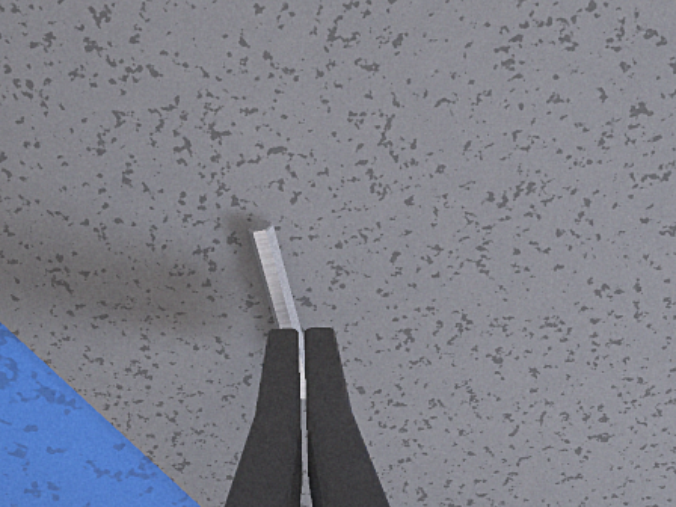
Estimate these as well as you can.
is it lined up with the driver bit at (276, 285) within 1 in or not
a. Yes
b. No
a

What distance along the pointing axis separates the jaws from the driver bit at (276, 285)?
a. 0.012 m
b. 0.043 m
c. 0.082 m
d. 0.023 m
a

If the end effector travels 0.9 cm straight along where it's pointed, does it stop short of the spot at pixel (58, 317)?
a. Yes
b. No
a

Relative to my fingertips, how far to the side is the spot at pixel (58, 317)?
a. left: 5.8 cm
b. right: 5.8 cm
a

